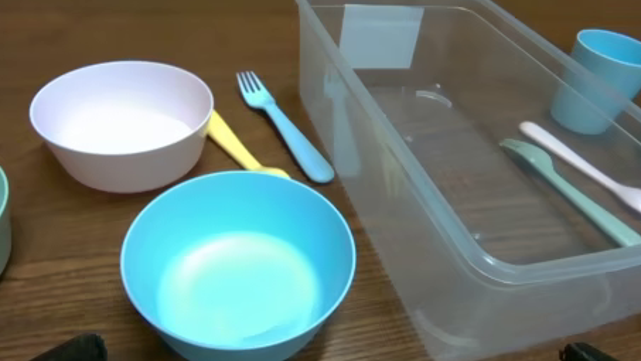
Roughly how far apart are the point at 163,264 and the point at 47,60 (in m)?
0.304

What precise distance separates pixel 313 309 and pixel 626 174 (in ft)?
0.723

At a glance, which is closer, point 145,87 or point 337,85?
point 337,85

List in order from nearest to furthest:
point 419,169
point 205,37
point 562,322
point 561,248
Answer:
point 419,169, point 562,322, point 561,248, point 205,37

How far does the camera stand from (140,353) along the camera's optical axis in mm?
239

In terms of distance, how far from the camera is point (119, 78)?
1.201ft

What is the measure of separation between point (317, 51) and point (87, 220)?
19.7 centimetres

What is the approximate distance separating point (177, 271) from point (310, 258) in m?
0.079

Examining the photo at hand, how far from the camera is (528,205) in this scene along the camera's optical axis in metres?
0.362

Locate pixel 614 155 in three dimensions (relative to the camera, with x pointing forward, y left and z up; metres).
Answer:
(0.299, -0.197, 0.017)

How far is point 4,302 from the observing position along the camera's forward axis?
253mm

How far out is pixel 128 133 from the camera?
36.5 cm

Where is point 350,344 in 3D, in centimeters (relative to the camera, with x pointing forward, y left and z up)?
(25.4, -1.7, -9.2)

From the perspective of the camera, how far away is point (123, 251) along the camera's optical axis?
0.227 m

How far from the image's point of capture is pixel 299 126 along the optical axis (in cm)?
41.1

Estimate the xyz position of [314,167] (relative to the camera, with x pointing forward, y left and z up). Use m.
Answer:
(0.360, 0.004, 0.010)

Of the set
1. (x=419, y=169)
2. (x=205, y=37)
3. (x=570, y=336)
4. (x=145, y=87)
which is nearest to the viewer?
(x=419, y=169)

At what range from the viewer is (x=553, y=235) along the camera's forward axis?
33.9 cm

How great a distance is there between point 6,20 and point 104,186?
0.325m

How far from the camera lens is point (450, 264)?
0.669 feet

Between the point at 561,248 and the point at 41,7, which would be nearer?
the point at 561,248

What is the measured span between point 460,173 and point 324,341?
7.86 inches
